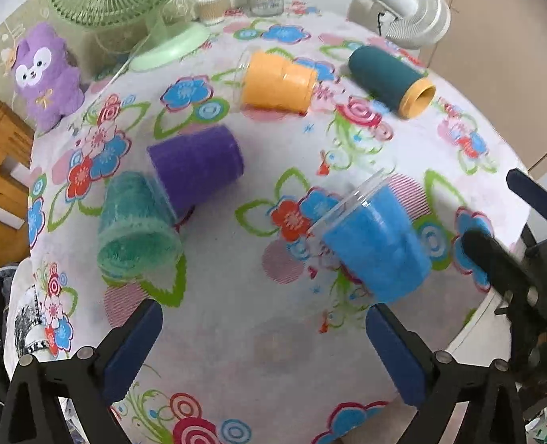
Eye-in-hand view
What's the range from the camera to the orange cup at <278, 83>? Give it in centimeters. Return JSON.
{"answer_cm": 22.1}
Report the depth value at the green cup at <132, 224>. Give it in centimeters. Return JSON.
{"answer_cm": 15.2}
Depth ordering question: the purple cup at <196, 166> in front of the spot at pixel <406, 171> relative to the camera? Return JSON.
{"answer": true}
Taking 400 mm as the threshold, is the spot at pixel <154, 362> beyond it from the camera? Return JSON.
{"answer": false}
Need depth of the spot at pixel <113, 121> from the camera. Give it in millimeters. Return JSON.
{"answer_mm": 289}
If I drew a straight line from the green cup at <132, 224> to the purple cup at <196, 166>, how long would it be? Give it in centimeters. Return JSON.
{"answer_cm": 6.6}
